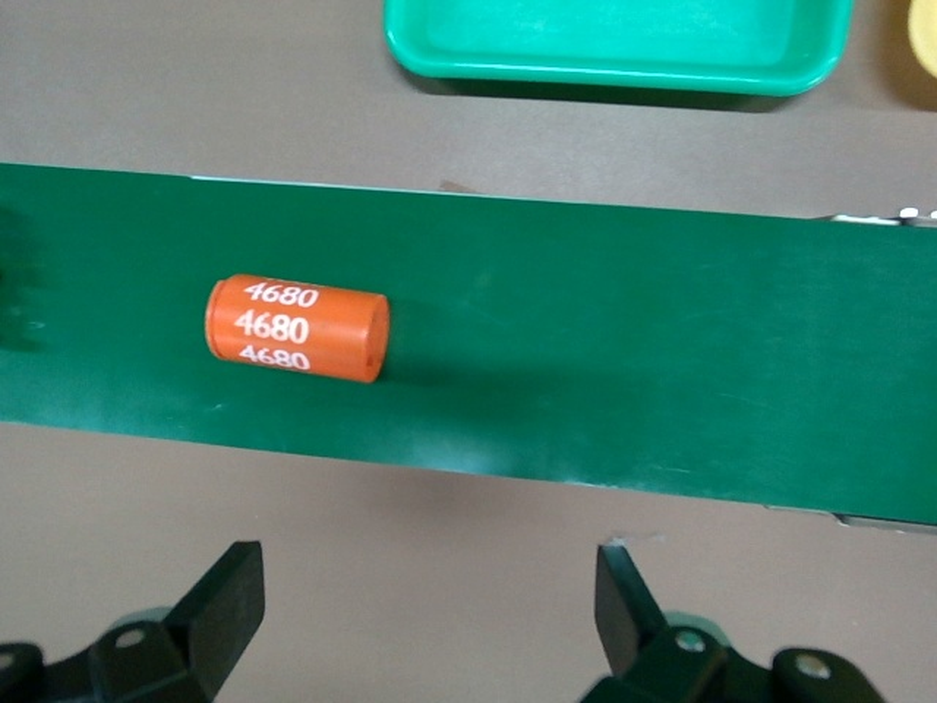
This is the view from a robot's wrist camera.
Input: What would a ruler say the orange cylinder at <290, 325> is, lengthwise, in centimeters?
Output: 8.9 cm.
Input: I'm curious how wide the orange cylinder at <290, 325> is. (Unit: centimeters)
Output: 4.4 cm.
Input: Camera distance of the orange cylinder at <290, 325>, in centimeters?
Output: 27.6 cm.
